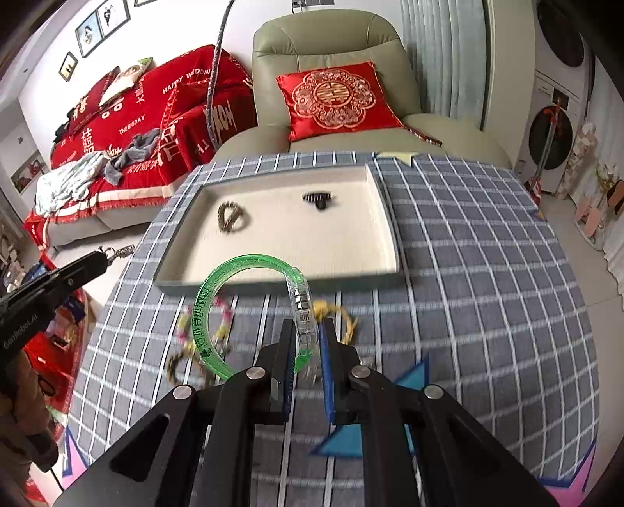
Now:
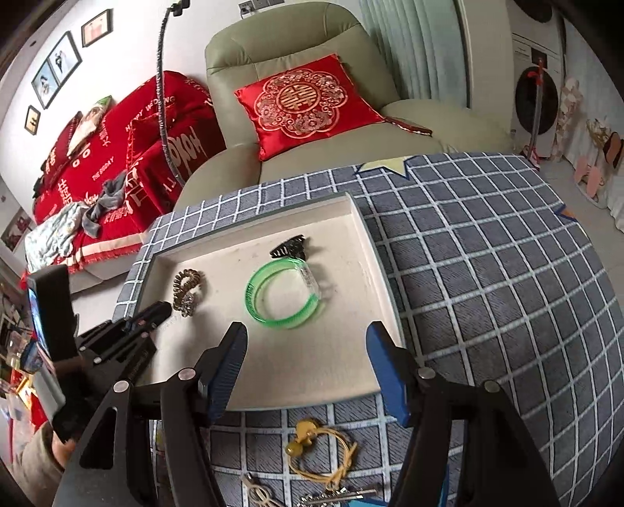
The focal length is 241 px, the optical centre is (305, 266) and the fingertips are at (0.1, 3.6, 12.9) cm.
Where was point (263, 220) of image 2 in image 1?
[298, 173]
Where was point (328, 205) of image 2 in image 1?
[350, 171]
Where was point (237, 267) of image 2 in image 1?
[273, 206]
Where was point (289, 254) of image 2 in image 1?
[315, 203]
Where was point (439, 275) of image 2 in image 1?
[425, 228]
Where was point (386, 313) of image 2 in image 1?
[385, 243]
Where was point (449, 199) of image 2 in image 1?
[441, 185]
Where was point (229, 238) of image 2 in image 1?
[269, 182]
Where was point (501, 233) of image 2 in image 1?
[478, 215]
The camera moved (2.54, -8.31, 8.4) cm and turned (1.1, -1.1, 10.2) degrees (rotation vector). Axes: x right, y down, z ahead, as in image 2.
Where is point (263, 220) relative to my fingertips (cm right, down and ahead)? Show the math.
In image 1: (298, 173)
Lens distortion: too large to triangulate
Estimated depth ≈ 28.5 cm
Right of the camera ≈ -5.2 cm
Down from the camera ≈ -5.5 cm
Offset = (right, down, depth) − fingertips = (-5.2, -5.5, 28.5) − (0.1, 3.6, 12.9) = (-5.3, -9.1, 15.6) cm
Between the fingers? no
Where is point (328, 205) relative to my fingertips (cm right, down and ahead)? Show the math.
In image 1: (350, 171)
Lens distortion: too large to triangulate
Estimated depth ≈ 27.5 cm
Right of the camera ≈ 2.7 cm
Down from the camera ≈ -7.1 cm
Offset = (right, down, depth) − fingertips = (2.7, -7.1, 27.5) − (0.1, 3.6, 12.9) = (2.6, -10.7, 14.6) cm
Between the fingers? no
